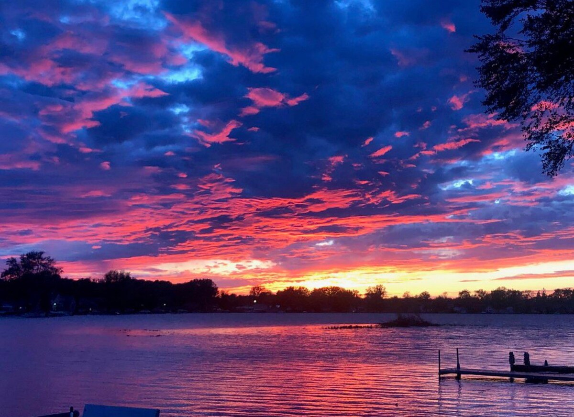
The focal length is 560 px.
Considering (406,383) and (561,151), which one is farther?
(406,383)

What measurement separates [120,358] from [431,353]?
38309 mm

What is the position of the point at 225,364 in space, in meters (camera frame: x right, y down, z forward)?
(-6.34, 16.00, 57.31)

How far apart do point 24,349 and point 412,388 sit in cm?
6050

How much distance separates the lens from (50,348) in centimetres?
7950

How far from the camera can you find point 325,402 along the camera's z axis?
3316 centimetres

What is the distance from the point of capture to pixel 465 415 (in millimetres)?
29203

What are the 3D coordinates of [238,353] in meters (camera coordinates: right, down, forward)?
(-6.20, 18.71, 72.12)

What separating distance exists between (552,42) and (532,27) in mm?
782

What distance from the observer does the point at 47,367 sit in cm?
5403

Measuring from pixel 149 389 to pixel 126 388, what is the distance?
2.05 meters

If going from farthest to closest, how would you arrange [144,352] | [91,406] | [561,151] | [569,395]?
1. [144,352]
2. [569,395]
3. [561,151]
4. [91,406]

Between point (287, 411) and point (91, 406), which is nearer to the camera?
point (91, 406)

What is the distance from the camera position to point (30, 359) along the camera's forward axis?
62.5 meters

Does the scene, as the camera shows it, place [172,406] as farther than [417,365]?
No

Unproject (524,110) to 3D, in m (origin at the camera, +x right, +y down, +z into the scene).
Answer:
(7.41, -3.06, 17.50)

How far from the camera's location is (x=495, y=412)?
98.6 feet

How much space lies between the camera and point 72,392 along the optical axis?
38094mm

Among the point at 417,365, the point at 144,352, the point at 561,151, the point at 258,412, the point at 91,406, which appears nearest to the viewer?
the point at 91,406

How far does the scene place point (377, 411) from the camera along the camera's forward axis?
98.0 feet

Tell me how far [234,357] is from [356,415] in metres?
39.2

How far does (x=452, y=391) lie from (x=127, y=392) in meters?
21.9

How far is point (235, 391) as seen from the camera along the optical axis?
1474 inches
